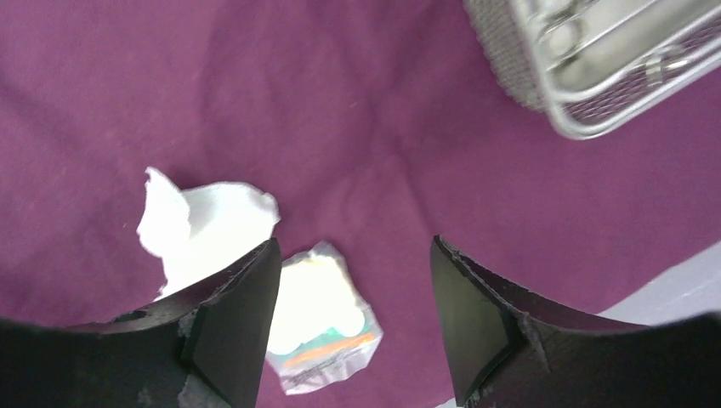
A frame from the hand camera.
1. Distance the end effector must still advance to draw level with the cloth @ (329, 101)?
approx. 108 mm
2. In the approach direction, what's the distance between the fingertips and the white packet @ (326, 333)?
approx. 20 mm
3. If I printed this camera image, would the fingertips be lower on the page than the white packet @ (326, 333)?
no
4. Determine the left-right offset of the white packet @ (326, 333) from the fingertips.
left: 23 mm
